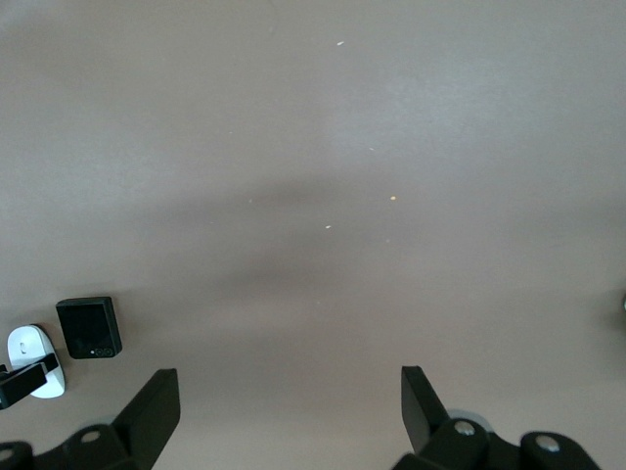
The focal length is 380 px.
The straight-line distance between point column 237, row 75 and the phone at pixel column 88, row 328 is 0.379m.
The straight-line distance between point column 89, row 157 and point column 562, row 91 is 0.547m.
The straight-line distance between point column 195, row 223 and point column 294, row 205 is 0.128m.
